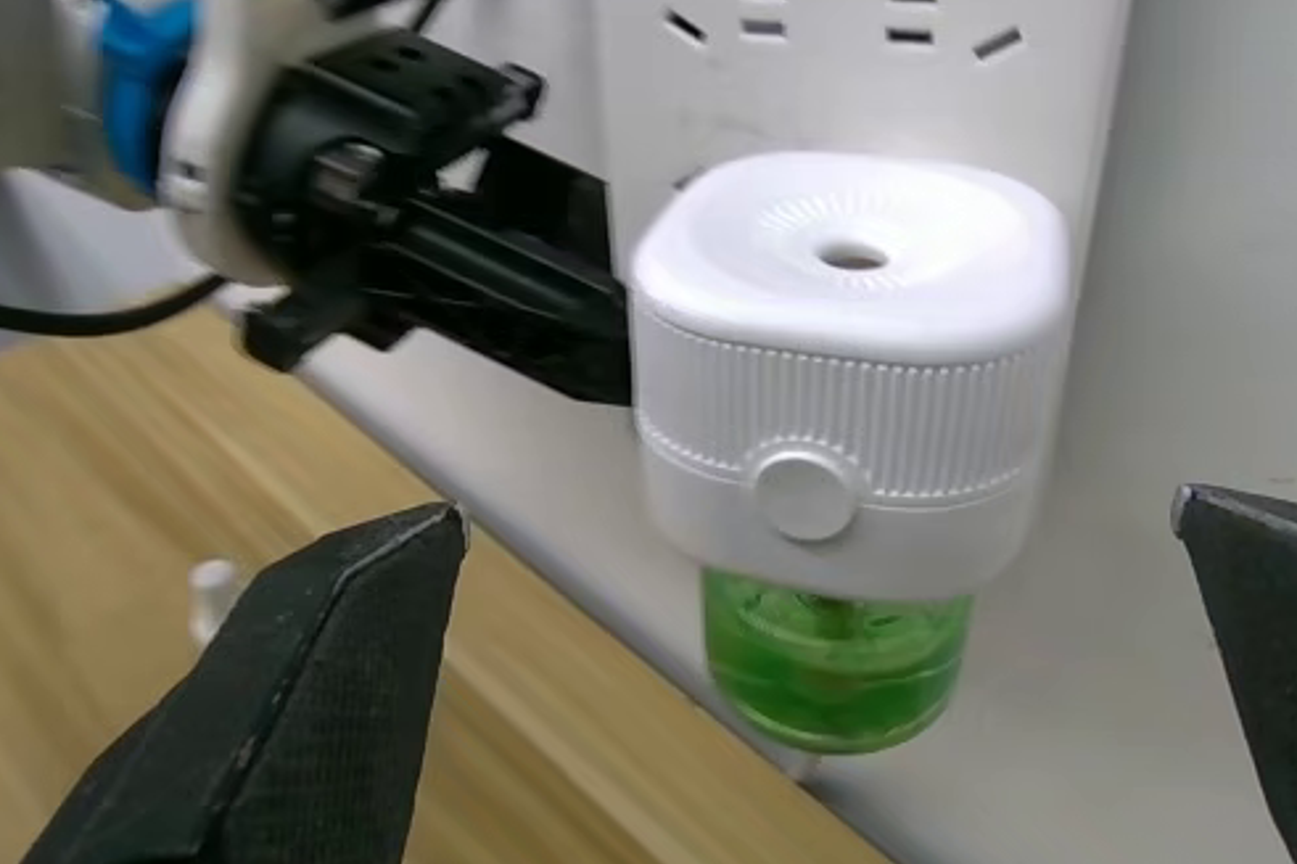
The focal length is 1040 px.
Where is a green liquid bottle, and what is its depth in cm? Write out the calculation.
Pixel: (793, 656)
Edge pixels: (708, 656), (955, 682)
Size in the image = sqrt((955 - 708)^2 + (682 - 656)^2) = 248 px
Real size ≈ 4.4 cm
Depth = focal length * real size / size in the image = 1040 * 4.4 / 248 = 18.5 cm
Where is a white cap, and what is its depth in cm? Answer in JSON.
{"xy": [851, 318], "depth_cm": 12.2}
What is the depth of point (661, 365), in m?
0.132
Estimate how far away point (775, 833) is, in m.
0.360
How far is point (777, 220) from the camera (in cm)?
14.3
